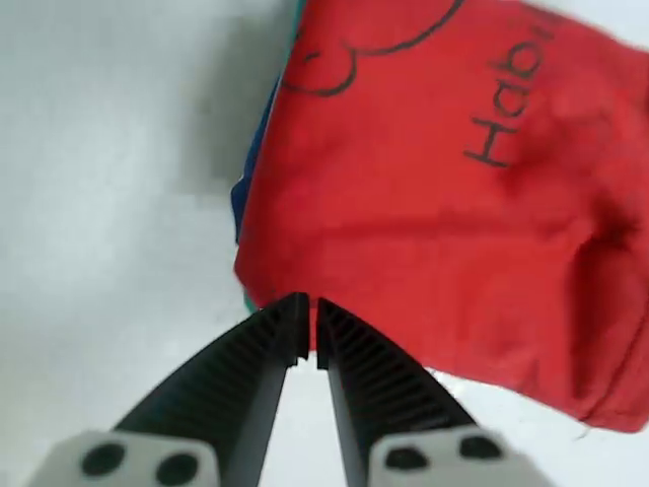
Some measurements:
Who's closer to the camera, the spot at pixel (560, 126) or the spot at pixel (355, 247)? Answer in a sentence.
Of the spot at pixel (560, 126) and the spot at pixel (355, 247), the lower depth value goes to the spot at pixel (355, 247).
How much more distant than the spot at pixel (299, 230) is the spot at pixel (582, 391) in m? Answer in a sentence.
The difference in camera distance, the spot at pixel (582, 391) minus the spot at pixel (299, 230), is 0.054 m.
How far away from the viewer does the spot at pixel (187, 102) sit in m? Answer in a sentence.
The range from the camera to the spot at pixel (187, 102) is 0.221 m.
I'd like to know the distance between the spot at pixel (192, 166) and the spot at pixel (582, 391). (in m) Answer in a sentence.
From the spot at pixel (192, 166) to the spot at pixel (582, 391) it is 0.226 m.
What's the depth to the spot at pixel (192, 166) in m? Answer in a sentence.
From the lens, the spot at pixel (192, 166) is about 0.225 m away.
